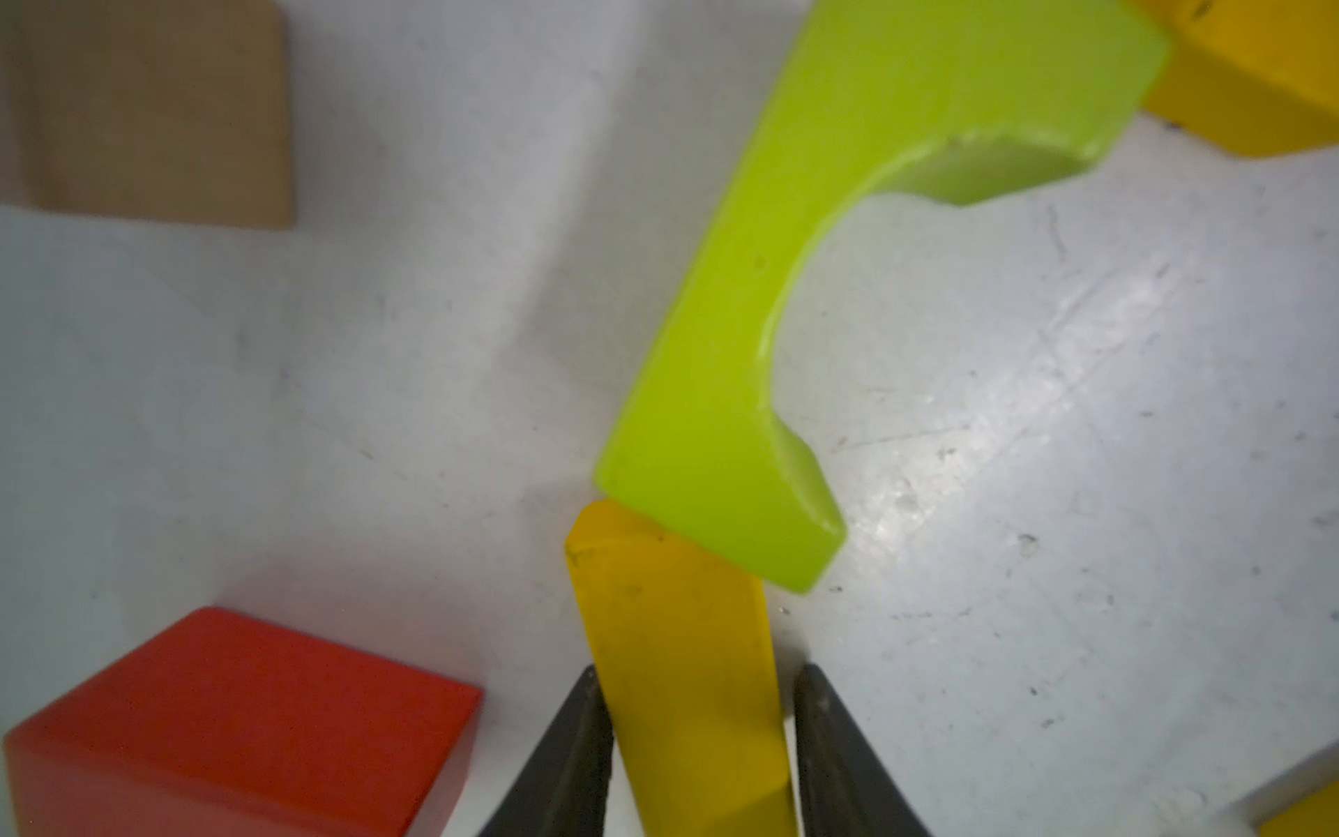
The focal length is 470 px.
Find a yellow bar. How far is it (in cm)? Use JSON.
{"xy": [671, 608], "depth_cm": 7.5}
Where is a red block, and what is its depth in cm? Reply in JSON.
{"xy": [253, 730], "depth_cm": 7.7}
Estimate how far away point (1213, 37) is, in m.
0.05
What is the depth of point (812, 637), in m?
0.09
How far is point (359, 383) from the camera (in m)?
0.08
